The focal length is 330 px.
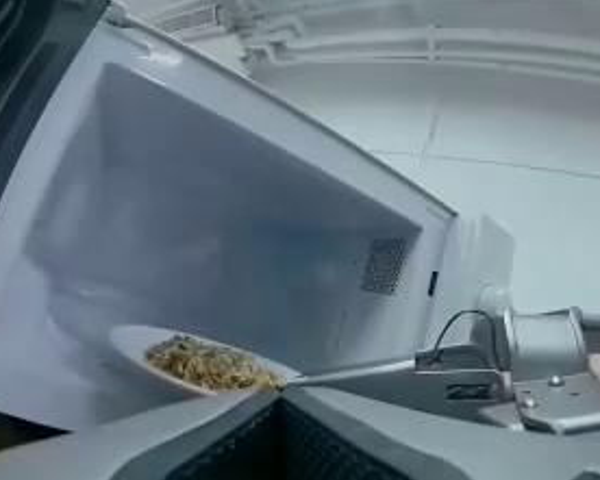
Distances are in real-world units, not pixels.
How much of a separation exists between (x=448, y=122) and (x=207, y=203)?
2.41m

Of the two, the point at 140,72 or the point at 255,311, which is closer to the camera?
the point at 140,72

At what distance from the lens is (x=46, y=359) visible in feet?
0.50

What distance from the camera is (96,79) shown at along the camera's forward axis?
0.518 feet

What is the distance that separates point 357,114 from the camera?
2615 mm

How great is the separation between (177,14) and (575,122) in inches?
139.74

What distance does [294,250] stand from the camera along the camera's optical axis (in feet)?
1.46

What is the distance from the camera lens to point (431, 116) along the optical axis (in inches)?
93.34

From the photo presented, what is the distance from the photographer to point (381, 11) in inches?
94.25

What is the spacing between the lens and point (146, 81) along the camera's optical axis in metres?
0.17

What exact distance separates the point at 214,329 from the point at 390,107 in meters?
2.55

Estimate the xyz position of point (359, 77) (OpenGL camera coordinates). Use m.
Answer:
(0.549, 1.467, -2.730)

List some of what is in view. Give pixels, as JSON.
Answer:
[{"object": "plate", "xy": [203, 363]}]

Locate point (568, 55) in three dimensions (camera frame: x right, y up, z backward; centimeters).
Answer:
(177.0, 117.5, -161.4)

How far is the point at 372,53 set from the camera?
7.409ft

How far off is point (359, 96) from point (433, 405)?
113.66 inches
